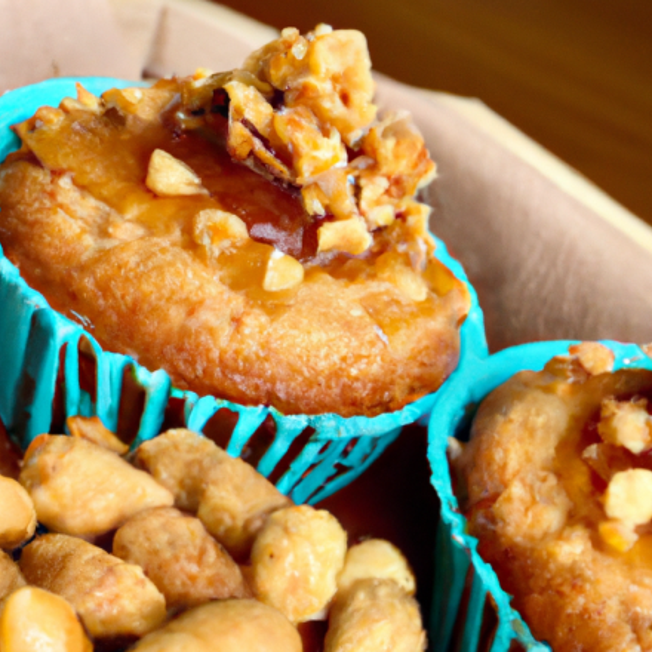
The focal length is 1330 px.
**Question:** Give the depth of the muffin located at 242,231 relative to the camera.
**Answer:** Along the camera's viewing axis, the muffin located at 242,231 is 0.183 metres out.

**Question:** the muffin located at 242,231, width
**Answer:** For the muffin located at 242,231, the width is 0.068 metres.

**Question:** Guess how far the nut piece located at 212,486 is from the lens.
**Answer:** Relative to the camera, the nut piece located at 212,486 sits at a depth of 0.166 metres.

